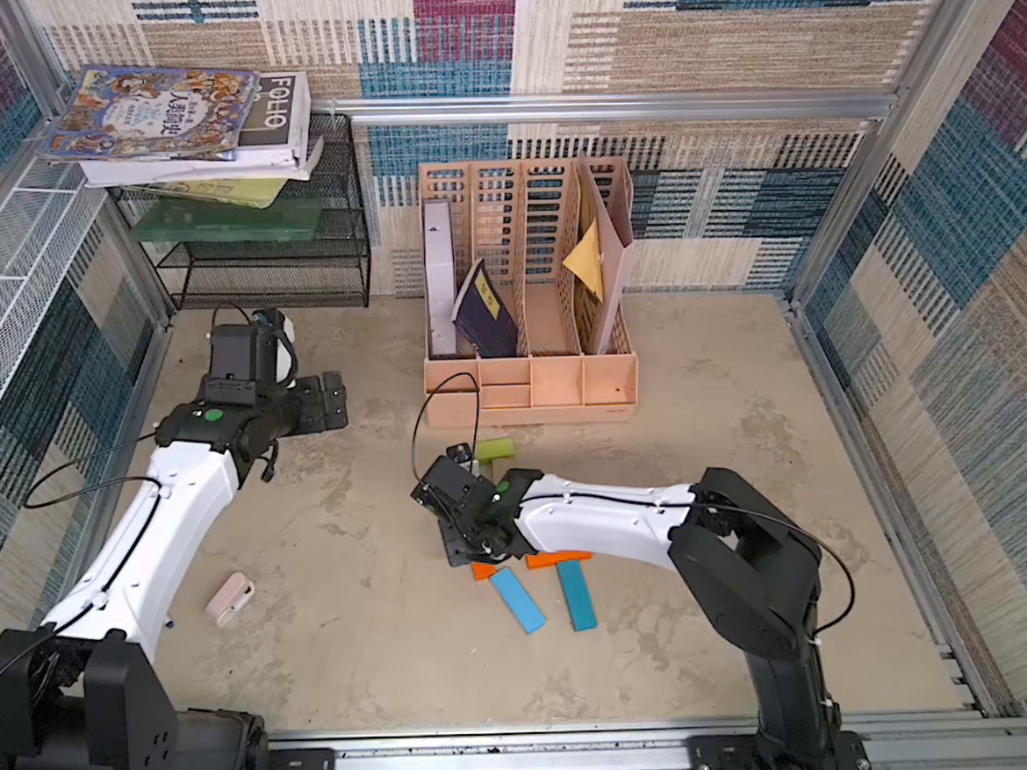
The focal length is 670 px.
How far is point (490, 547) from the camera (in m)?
0.67
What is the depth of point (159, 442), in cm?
56.4
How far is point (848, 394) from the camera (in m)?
1.14
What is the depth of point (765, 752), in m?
0.68
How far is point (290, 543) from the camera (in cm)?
93.8
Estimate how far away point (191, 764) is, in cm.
55.4
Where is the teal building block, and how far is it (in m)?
(580, 609), 0.876 m
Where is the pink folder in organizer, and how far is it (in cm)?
(609, 183), 108.9 cm
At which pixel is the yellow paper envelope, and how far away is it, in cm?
(583, 260), 92.5 cm
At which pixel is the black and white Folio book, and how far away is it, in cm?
(278, 143), 81.4 cm
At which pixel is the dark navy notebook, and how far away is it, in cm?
(481, 312), 106.6 cm
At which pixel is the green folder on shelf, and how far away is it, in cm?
(193, 218), 99.2 cm
